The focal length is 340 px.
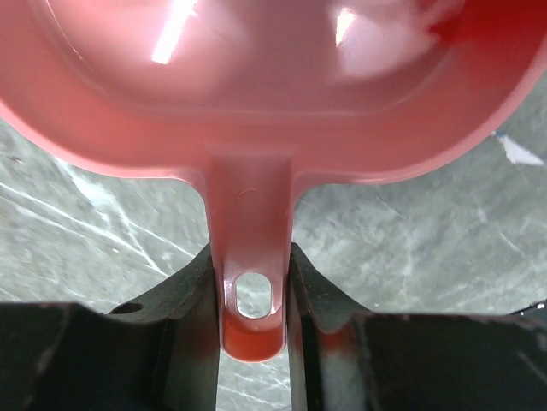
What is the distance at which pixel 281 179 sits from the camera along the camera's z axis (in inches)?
3.89

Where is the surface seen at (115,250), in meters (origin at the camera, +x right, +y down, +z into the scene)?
(-0.089, 0.024, 0.189)

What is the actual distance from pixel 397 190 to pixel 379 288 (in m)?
0.083

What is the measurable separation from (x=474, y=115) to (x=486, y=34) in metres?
0.023

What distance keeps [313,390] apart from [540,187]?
0.141 m

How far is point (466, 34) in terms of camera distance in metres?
0.097

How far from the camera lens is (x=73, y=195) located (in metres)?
0.158

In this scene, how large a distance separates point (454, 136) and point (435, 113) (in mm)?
12

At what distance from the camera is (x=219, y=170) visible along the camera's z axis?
0.320 ft

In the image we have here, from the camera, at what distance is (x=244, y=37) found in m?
0.103

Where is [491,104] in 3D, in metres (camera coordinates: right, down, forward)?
(0.059, -0.028, 0.088)

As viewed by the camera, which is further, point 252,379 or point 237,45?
point 252,379

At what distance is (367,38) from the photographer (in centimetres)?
10.2

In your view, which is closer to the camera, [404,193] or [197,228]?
[404,193]

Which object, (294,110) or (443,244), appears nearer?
(294,110)

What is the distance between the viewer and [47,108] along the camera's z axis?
9.2cm

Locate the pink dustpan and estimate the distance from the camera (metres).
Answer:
[257,138], 0.104 metres

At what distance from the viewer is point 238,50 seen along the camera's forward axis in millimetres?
105
